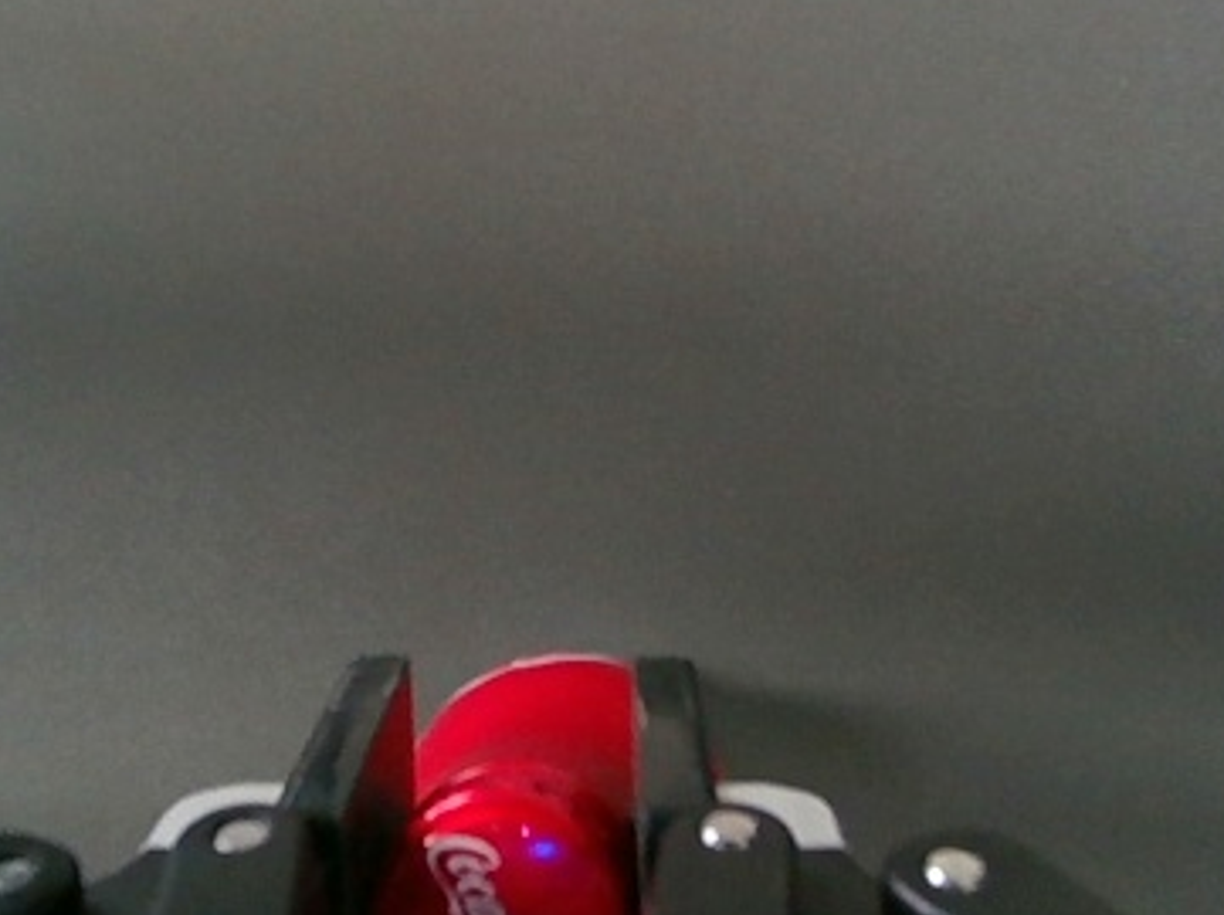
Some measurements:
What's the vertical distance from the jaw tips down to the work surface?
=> 5.9 inches
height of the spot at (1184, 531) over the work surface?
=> 0.0 inches
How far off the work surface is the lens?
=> 12.3 inches
